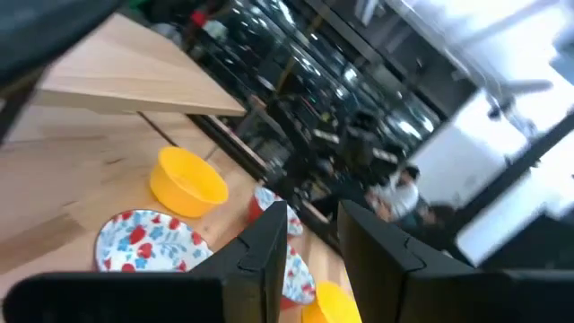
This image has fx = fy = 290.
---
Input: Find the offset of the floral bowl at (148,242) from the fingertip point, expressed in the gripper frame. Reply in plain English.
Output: About 15.1 centimetres to the left, 11.7 centimetres down and 14.8 centimetres forward.
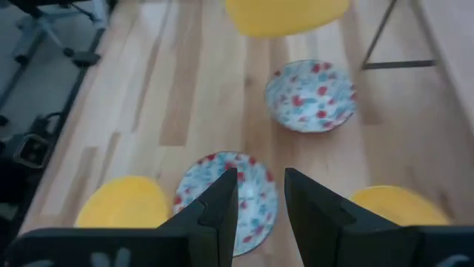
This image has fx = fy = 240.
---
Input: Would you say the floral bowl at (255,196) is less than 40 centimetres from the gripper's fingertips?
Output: Yes.
